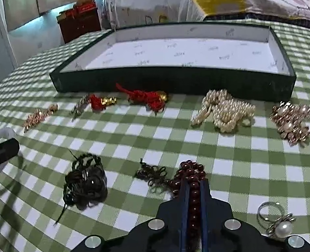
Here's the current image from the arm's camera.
Guess how far the spot at pixel <132, 8> is from the lens.

approximately 110.8 cm

At what distance from the camera does the spot at pixel <302, 75> appear?

approximately 22.2 cm

What's the distance to the spot at pixel <117, 183> from the camera position?

approximately 15.2 cm

Check whether the spot at pixel <194, 195> lies at a greater depth than the spot at pixel <71, 20>.

nope

What's the depth of the spot at pixel <139, 133> in this frame?

approximately 19.1 cm

I'd like the distance from the camera to the spot at pixel <167, 114>.

approximately 20.4 cm

how far is the spot at pixel <139, 133> from the spot at pixel <71, 20> in real life

approximately 222.4 cm

